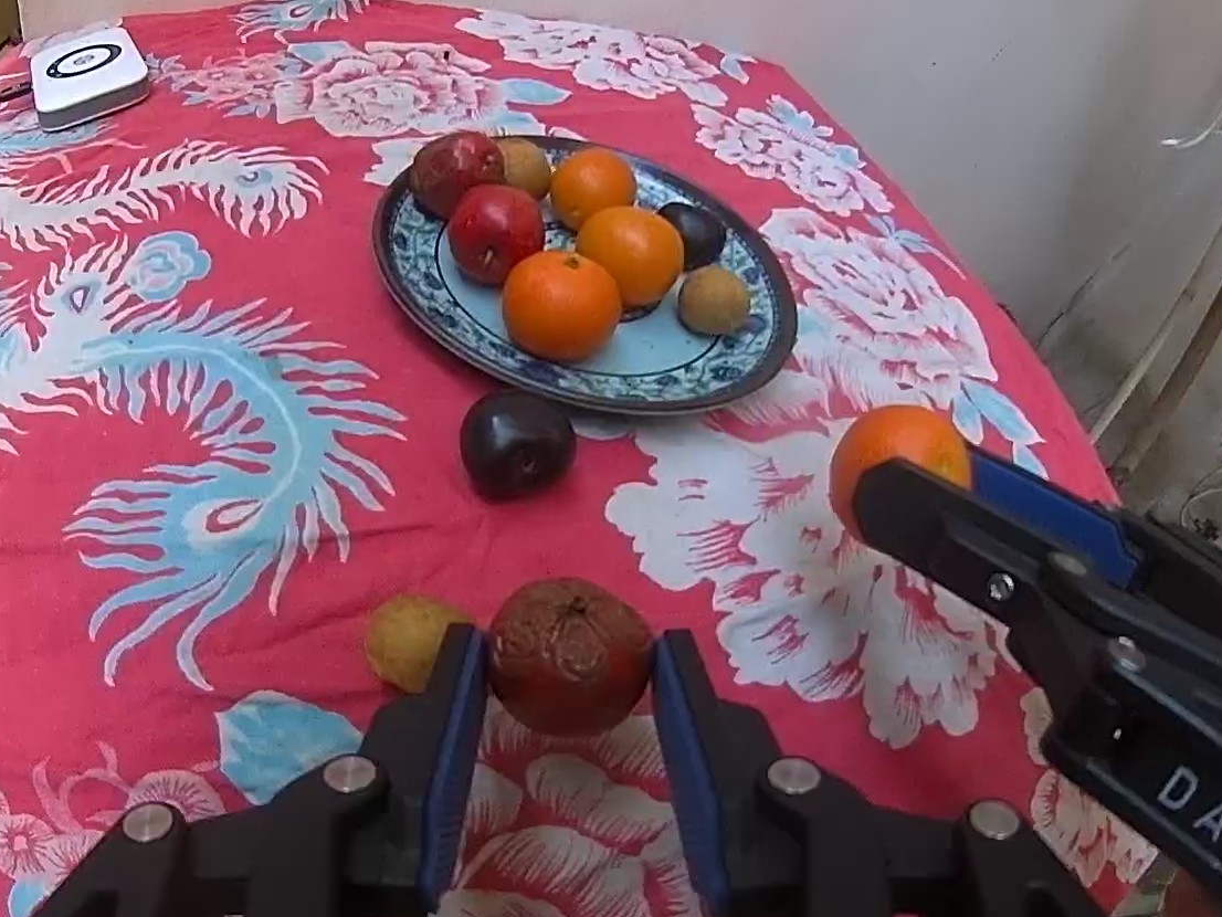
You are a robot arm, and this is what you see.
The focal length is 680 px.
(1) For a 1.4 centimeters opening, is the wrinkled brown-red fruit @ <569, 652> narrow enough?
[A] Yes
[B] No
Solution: B
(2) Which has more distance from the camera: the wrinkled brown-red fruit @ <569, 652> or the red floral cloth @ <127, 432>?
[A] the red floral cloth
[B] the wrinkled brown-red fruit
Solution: A
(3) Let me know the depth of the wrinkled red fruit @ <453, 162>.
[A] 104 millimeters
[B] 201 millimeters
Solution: B
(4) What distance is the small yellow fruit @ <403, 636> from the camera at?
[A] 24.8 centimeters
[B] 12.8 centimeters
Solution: B
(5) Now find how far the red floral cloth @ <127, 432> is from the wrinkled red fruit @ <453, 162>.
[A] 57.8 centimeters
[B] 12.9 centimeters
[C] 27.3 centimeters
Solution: B
